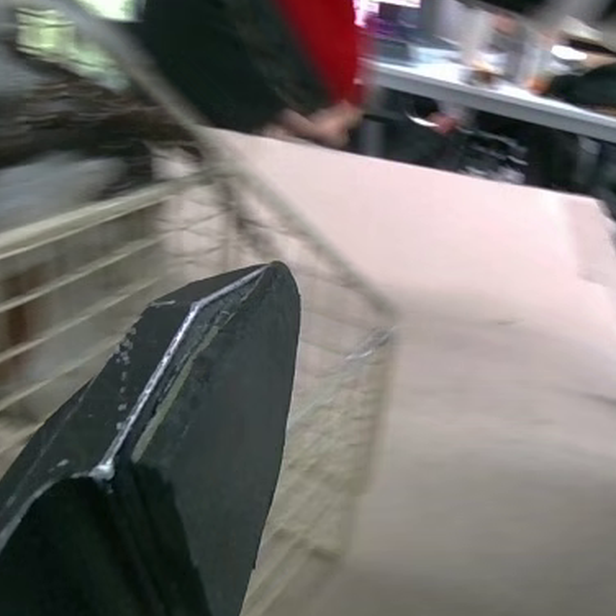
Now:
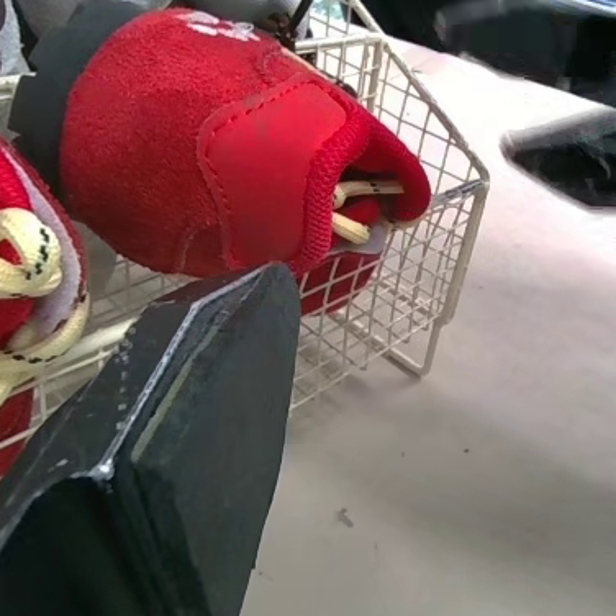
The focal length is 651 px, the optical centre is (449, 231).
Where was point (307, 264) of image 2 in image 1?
hidden
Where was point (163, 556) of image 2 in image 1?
on the gripper
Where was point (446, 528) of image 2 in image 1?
out of view
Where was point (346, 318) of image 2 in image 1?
hidden
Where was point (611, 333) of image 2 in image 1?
[516, 426]
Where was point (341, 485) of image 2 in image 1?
out of view
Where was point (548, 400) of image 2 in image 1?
[475, 528]
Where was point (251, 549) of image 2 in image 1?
on the gripper
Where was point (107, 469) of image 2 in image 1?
on the gripper
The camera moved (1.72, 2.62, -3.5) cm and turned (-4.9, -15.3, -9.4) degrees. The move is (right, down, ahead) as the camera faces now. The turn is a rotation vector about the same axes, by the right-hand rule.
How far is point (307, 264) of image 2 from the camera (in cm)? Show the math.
Same point in image 1: hidden, so can't triangulate
Depth ≈ 18.3 cm
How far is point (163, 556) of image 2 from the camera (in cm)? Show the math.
Same point in image 1: it moves with the camera, so can't triangulate
Depth ≈ 5.9 cm
